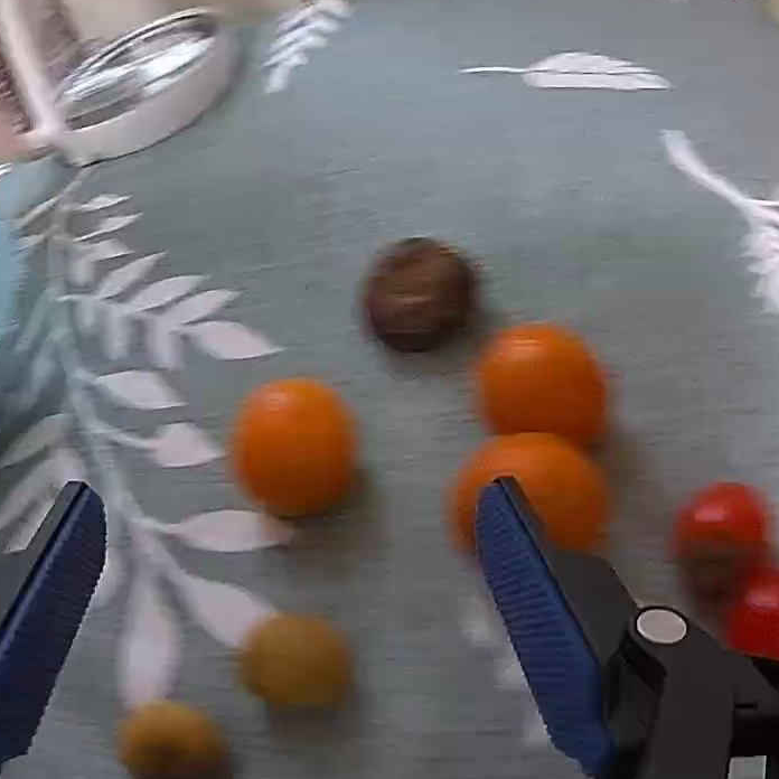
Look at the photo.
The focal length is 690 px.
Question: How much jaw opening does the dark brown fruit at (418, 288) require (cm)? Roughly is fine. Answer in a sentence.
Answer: I'd put it at 4 centimetres.

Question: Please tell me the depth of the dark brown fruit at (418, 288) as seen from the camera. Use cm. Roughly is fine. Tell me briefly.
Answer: Close to 23 centimetres.

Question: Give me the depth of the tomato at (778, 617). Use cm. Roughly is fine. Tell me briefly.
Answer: Around 11 centimetres.

